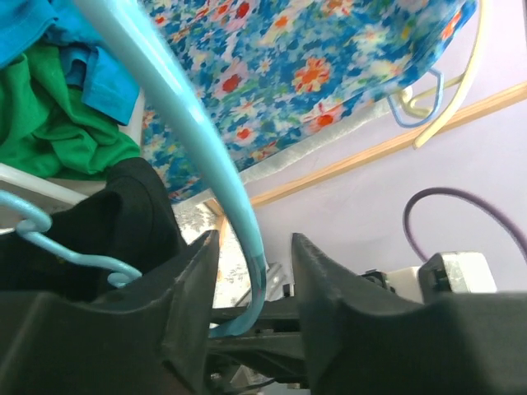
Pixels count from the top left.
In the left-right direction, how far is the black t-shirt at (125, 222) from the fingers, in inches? 3.2 inches left or so.
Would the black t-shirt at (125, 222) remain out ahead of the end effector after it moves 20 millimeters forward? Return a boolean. True
